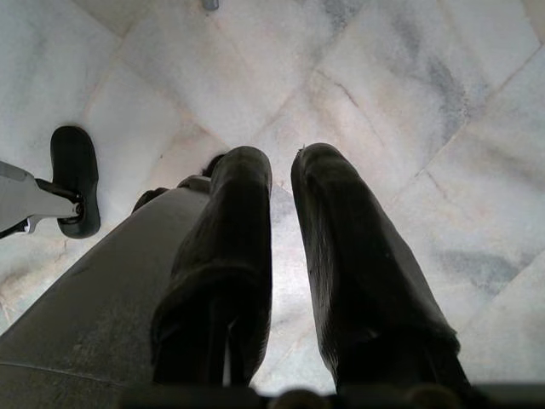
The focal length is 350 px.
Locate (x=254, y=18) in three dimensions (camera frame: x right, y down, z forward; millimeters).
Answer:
(-28, -314, 577)

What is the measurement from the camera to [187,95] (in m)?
0.591

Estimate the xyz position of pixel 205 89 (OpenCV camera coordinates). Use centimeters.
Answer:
(-11.2, -19.7, 59.2)

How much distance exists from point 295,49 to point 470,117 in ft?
1.160

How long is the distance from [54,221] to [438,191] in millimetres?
719

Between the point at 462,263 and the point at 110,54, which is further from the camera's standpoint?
the point at 462,263

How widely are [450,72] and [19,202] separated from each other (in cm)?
71.3

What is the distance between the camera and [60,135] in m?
0.571

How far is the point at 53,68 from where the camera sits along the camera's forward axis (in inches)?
22.18

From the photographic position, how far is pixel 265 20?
22.81 inches

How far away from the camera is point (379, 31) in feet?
1.959

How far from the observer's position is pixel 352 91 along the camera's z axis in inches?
24.14

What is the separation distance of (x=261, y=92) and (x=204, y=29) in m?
0.139

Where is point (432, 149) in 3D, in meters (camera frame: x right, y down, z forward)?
(0.306, -0.102, 0.646)

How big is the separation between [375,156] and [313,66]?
197mm

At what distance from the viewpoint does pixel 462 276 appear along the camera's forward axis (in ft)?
2.318

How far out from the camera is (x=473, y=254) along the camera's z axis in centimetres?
69.8

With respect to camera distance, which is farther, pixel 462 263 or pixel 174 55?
pixel 462 263

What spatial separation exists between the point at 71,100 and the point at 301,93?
39.3 centimetres

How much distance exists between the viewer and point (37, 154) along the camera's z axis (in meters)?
0.588

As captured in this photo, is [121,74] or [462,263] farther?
[462,263]
